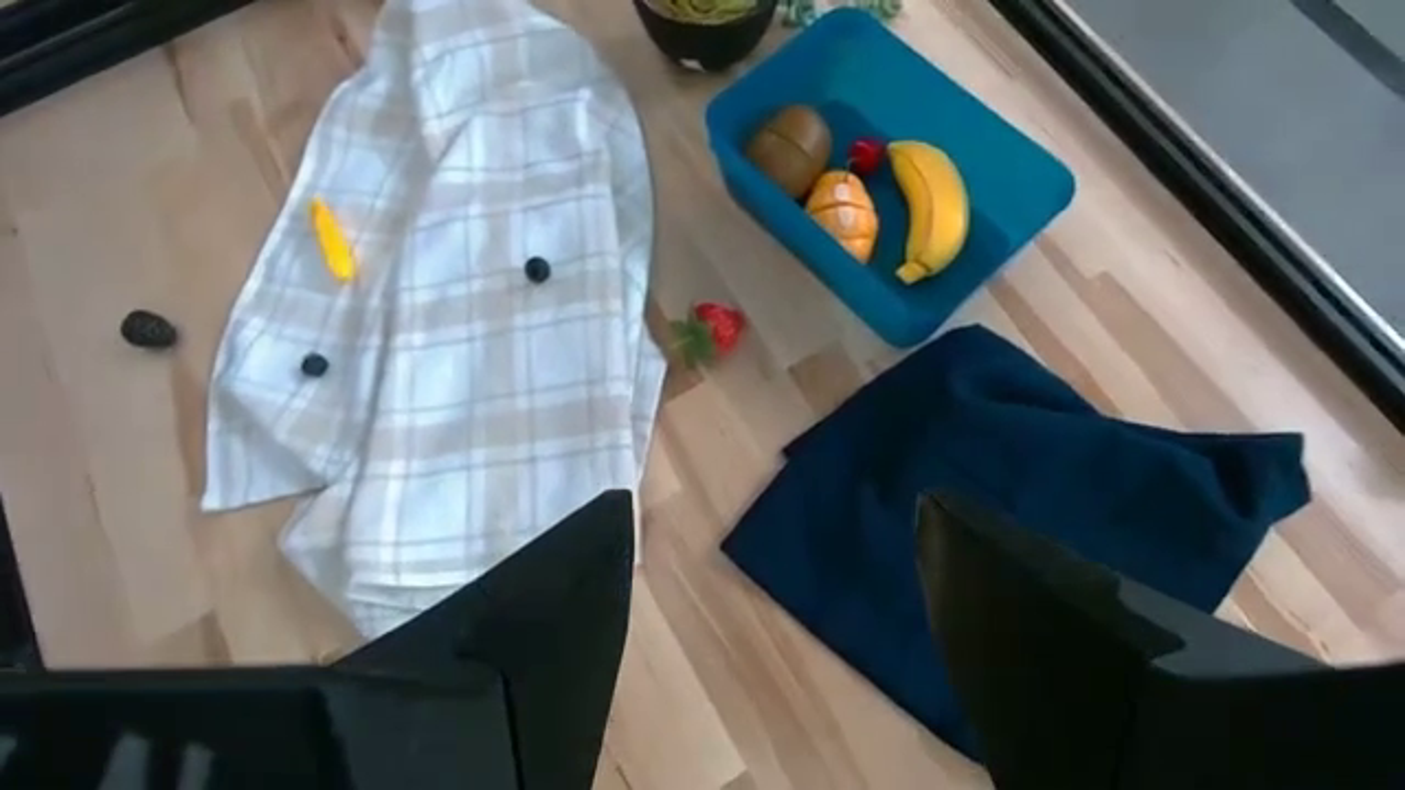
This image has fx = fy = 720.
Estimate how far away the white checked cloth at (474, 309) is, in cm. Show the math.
True span: about 38.5 cm
Endpoints: (341, 606), (592, 50)
Span in pixels = sqrt((592 - 341)^2 + (606 - 50)^2) = 610 px
Distance from the camera = focal length * true span / span in pixels = 720 * 38.5 / 610 = 45.4 cm
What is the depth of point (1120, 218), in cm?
45.1
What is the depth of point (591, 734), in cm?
8.3
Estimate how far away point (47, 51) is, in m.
0.520
